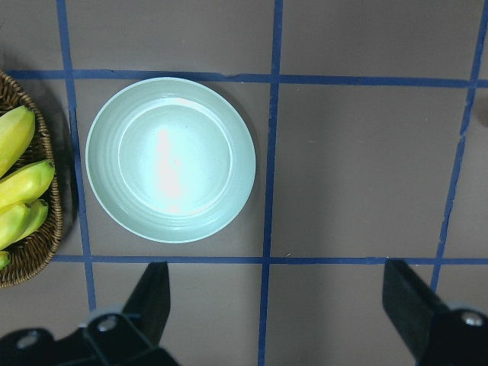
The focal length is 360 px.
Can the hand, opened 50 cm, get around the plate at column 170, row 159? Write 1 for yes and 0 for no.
1
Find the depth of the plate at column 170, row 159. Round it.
0.43 m
